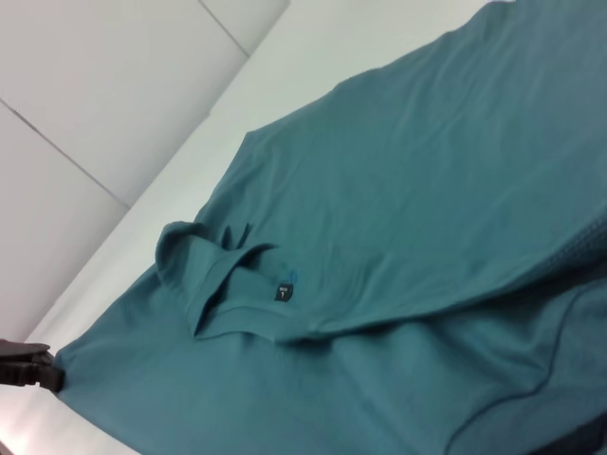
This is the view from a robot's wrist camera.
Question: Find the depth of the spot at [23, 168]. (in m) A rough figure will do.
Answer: ~0.91 m

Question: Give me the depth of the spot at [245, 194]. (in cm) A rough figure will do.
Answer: ~62 cm

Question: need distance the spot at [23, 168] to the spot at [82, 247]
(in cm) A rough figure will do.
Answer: ~16 cm

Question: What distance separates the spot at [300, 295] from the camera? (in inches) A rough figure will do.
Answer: ~16 in

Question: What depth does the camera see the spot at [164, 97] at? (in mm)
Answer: ~1069 mm

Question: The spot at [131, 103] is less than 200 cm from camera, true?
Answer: Yes

